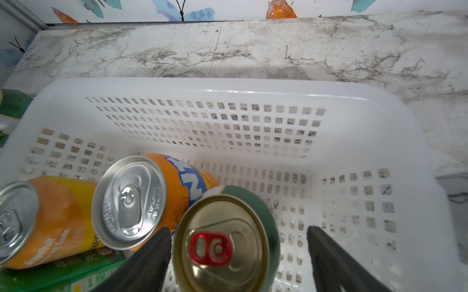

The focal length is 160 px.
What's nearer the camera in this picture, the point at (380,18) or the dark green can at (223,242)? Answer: The dark green can at (223,242) is nearer.
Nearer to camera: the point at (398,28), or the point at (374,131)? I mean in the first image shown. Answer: The point at (374,131).
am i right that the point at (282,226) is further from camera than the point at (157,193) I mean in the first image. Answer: Yes.
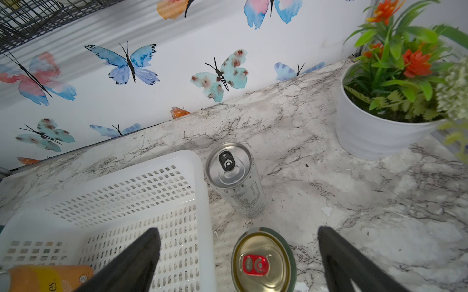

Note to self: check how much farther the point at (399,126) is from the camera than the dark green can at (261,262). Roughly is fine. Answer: 4 centimeters, approximately.
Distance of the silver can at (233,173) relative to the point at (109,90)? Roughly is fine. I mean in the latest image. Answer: ~42 centimeters
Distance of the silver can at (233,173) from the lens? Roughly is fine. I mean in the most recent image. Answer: I'd say 17 centimeters.
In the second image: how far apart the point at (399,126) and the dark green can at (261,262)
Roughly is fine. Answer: About 21 centimeters apart.
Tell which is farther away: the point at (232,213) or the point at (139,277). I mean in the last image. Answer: The point at (232,213), I'd say.
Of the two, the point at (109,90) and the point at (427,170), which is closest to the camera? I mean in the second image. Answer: Going with the point at (427,170).
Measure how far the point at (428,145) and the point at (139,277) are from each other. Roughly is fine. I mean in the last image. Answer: Approximately 42 centimeters.
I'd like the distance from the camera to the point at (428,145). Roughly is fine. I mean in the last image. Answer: Somewhere near 27 centimeters.
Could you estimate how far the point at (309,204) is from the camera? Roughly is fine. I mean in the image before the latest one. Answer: Close to 19 centimeters.
